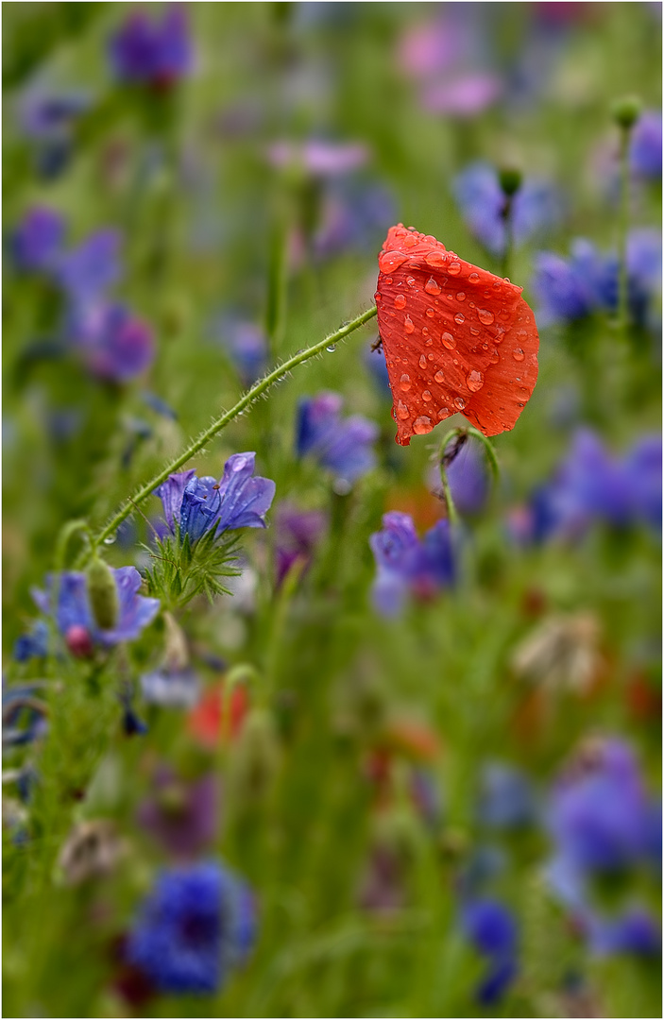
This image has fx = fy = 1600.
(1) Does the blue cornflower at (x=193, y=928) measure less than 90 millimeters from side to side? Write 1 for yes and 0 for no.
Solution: 1
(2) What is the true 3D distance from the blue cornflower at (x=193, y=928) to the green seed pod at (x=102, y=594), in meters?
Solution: 0.172 meters
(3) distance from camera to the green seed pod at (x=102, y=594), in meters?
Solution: 0.311 meters
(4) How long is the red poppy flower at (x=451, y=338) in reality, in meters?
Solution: 0.043 meters
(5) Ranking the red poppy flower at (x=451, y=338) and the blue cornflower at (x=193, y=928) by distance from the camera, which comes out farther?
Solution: the blue cornflower
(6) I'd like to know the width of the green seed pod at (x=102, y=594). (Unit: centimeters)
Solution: 0.6 centimeters
